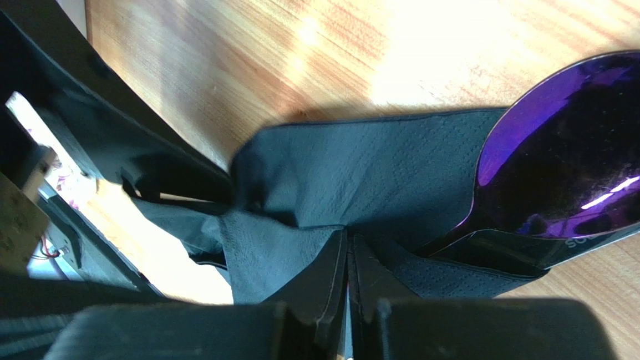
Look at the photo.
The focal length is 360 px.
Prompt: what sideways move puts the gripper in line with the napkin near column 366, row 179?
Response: Best guess: 0.7 cm right.

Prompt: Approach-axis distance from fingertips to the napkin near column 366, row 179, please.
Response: The napkin near column 366, row 179: 0.5 cm.

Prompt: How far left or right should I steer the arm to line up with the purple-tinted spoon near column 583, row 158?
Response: 5.6 cm right, more or less.

